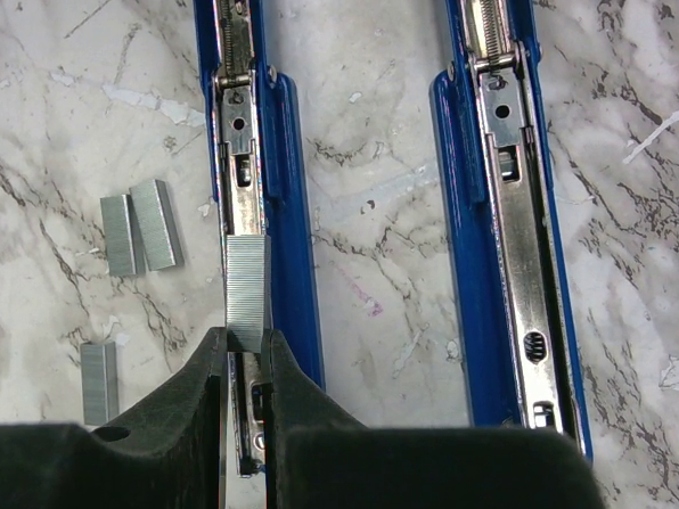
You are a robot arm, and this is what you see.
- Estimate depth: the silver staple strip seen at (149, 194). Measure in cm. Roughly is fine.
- 20cm.
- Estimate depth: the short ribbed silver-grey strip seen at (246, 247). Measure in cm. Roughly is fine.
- 15cm.
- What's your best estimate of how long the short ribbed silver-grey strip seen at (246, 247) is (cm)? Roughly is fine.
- 3cm.
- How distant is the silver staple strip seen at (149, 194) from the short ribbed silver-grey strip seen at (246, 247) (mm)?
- 69mm.
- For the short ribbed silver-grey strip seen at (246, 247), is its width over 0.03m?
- No.
